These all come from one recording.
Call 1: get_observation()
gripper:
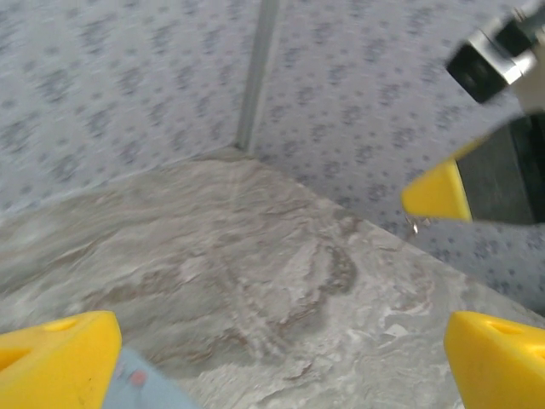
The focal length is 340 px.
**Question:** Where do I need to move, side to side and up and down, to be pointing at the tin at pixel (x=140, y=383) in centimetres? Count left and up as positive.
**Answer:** 10.2, -16.1

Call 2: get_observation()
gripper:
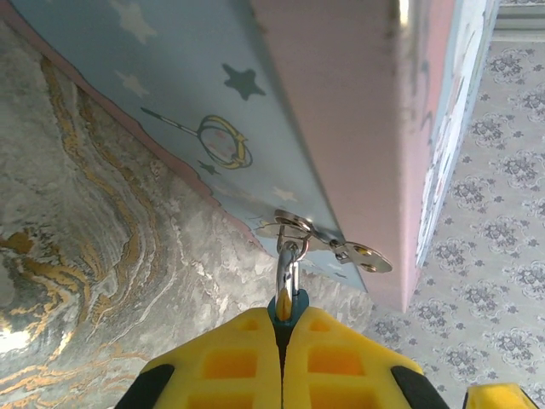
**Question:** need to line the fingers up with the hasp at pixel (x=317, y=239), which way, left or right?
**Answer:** right

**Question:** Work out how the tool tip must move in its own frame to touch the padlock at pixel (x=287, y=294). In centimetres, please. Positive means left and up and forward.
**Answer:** -0.3, 1.1, 0.1

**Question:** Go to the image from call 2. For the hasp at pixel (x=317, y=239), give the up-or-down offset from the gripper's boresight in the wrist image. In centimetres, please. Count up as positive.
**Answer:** 1.2

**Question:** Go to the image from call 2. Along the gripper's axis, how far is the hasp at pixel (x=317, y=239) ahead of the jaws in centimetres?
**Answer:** 2.7

